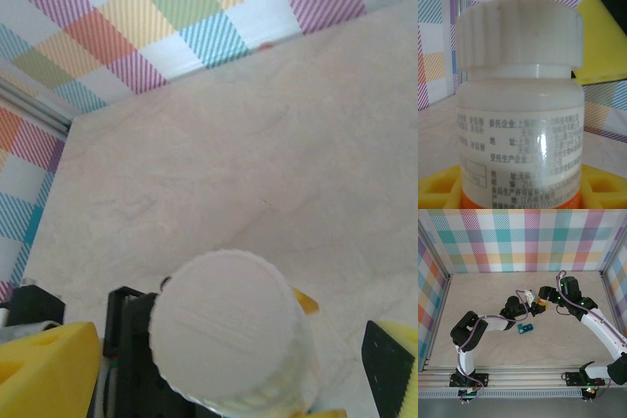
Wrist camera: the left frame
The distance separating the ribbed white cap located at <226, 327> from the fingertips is 8 millimetres.
